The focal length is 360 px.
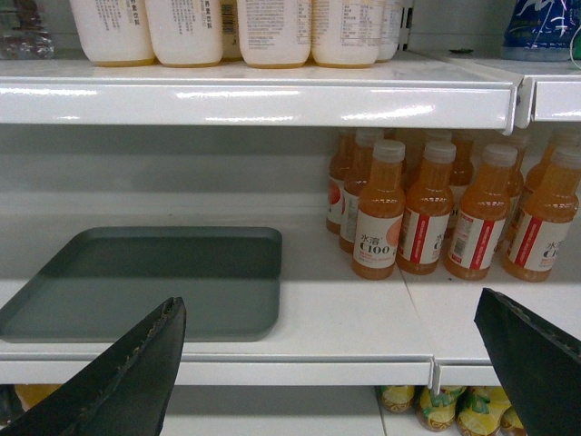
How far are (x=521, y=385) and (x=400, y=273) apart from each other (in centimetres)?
46.8

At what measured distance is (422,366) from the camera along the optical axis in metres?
0.406

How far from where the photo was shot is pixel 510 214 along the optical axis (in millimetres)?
530

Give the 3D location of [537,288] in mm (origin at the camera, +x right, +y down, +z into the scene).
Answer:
(346, 93, 518)

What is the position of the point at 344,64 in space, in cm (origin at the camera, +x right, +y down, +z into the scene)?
(4.2, -14.0, 31.8)

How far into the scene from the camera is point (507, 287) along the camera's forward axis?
0.519m

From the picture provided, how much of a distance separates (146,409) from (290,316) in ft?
1.275

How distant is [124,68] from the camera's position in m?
0.319

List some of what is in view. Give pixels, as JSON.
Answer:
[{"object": "tray", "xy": [155, 282]}]

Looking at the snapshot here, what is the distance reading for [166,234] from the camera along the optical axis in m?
0.625

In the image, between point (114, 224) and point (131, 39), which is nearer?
point (131, 39)

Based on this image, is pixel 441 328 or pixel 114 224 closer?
pixel 441 328

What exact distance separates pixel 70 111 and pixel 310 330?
0.329m

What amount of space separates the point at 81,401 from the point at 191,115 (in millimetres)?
227

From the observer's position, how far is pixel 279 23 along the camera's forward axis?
295mm

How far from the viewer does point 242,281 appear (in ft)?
1.694

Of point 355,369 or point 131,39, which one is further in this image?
point 355,369

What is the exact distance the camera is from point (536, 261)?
51.0 cm
